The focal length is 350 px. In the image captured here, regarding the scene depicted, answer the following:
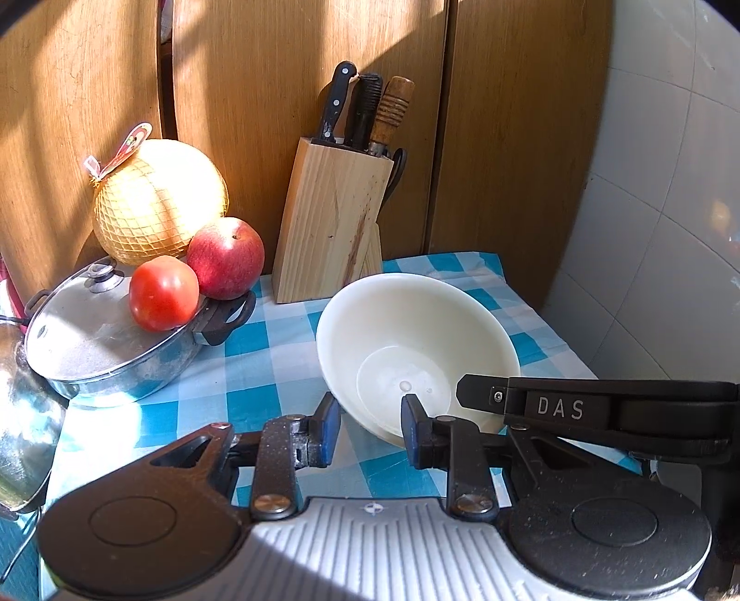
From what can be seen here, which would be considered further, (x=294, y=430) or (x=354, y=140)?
(x=354, y=140)

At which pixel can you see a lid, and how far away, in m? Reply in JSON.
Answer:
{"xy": [107, 333], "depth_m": 0.261}

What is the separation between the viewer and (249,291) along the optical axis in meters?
0.353

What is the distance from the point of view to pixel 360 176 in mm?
394

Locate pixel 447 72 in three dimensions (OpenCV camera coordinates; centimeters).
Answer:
(10.9, -36.3, 40.2)

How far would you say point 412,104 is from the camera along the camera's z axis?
0.422m

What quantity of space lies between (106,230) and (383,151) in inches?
13.03

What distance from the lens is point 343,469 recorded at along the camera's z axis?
0.932 ft

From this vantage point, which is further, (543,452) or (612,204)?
(612,204)

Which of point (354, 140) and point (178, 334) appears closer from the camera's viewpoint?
point (178, 334)

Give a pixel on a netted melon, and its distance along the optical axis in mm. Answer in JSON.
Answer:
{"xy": [157, 201], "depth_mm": 266}

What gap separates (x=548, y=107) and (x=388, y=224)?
36.7 cm

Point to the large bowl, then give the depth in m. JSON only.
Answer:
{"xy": [416, 347], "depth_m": 0.212}

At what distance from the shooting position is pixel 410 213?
0.539 meters

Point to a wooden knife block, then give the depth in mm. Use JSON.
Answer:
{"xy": [331, 222], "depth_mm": 420}

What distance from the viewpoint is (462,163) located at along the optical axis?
498mm

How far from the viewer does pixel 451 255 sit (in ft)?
1.960

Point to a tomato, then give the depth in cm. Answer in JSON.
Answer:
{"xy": [163, 294], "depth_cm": 25.1}

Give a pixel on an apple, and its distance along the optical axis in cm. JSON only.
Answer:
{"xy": [225, 265], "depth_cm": 30.4}

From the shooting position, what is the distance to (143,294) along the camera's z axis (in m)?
0.244

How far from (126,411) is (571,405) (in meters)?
0.397

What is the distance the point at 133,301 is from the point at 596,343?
0.822m

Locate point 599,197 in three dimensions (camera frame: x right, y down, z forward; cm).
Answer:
(47.7, -25.8, 57.6)
